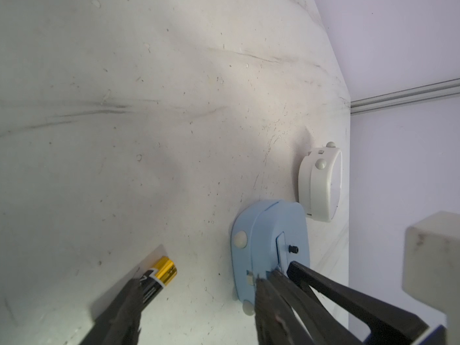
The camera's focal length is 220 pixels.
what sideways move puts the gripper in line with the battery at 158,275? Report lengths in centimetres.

2.5 centimetres to the left, approximately.

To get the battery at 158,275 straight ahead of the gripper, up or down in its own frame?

Move down.

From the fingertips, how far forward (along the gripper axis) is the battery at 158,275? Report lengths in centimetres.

2.7 centimetres more.

